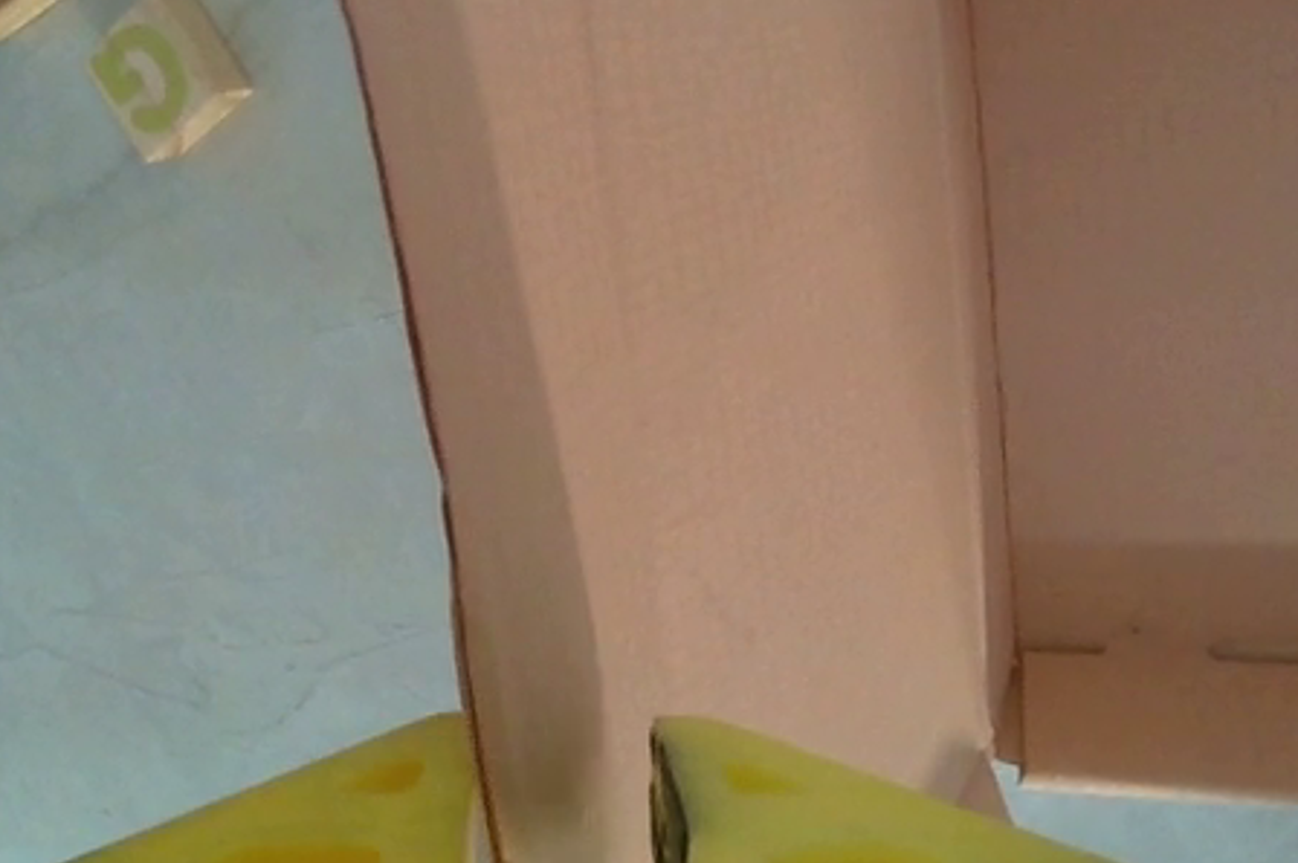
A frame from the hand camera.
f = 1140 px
Q: Poking the small tan block near (169, 73) so it moves toward the image's vertical centre line: left or right side?
A: left
Q: To find the small tan block near (169, 73) in a copy of this photo flipped top-to-bottom, should you look on the right or left?
A: left
